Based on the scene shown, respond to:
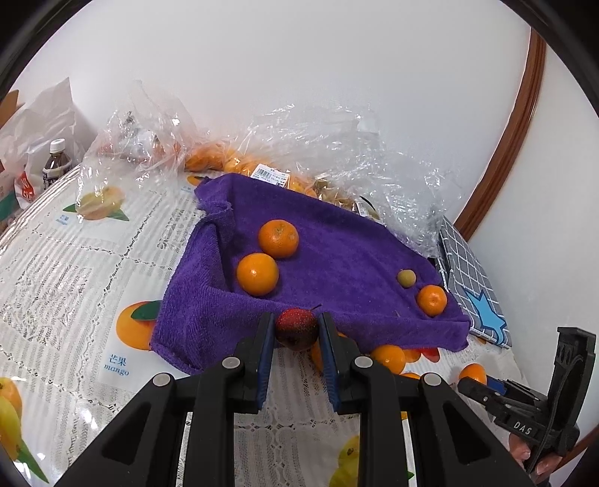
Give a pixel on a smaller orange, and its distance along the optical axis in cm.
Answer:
(432, 299), 25.9 cm

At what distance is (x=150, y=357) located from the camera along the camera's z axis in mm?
112

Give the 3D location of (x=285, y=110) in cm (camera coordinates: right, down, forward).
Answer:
(-1.8, -26.3, 34.4)

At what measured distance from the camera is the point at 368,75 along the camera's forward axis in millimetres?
351

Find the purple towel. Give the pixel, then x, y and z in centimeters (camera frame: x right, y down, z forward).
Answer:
[337, 262], at (5.1, 0.3, 28.1)

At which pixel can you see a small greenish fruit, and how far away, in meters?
(406, 278), 0.296 meters

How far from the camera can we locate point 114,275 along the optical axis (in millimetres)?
139

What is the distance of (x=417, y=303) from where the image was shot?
0.28 metres

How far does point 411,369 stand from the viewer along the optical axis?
197 mm

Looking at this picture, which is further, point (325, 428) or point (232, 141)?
point (232, 141)

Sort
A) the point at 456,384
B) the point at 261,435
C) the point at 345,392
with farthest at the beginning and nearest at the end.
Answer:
the point at 456,384, the point at 261,435, the point at 345,392

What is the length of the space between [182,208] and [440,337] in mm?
343

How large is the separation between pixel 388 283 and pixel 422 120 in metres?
0.43

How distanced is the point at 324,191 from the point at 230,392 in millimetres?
379

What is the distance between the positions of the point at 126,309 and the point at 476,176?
874mm

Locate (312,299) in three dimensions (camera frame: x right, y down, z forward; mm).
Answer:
(15, 37, 211)

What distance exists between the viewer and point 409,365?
0.658 feet

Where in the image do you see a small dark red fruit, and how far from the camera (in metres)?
(296,328), 0.112 metres

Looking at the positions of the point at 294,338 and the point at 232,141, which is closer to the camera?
the point at 294,338

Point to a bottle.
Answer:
[56, 165]

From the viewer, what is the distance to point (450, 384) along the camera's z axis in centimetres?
19.3

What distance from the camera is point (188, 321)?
0.401ft
